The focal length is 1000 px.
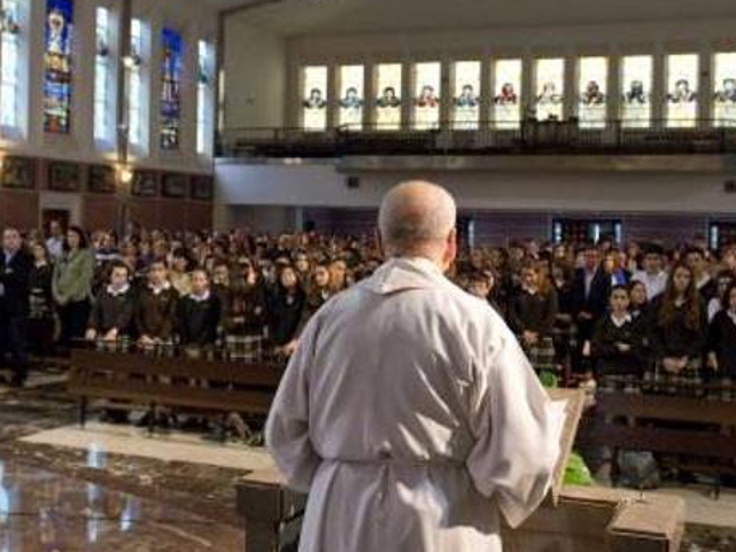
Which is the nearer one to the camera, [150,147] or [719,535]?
[719,535]

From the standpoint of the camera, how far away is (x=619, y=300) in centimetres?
746

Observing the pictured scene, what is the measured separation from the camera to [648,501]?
9.40 ft

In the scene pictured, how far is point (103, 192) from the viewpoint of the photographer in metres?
23.4

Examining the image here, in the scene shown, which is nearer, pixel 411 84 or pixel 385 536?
pixel 385 536

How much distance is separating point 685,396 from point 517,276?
2.97 metres

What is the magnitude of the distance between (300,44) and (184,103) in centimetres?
555

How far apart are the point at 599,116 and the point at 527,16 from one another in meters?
3.46

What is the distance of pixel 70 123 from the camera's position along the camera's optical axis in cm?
2269

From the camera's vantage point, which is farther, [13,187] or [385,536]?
[13,187]

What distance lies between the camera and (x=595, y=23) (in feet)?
89.0

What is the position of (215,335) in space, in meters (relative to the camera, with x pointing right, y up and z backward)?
(-1.37, -0.53, -9.12)

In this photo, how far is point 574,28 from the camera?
27.5m

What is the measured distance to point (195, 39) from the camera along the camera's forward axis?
26690mm

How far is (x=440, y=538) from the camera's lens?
231 cm

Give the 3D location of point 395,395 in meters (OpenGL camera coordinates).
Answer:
(0.07, -0.28, -2.33)

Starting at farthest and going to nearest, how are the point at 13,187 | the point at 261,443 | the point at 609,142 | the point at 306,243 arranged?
the point at 609,142
the point at 13,187
the point at 306,243
the point at 261,443

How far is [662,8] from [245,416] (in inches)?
827

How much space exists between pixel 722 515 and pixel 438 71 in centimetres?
2414

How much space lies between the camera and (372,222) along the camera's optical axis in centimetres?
2680

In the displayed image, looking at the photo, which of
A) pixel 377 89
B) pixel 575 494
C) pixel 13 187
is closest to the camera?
pixel 575 494

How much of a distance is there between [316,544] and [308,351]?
1.53 feet

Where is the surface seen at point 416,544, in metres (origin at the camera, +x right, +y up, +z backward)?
(0.11, -0.62, -2.31)
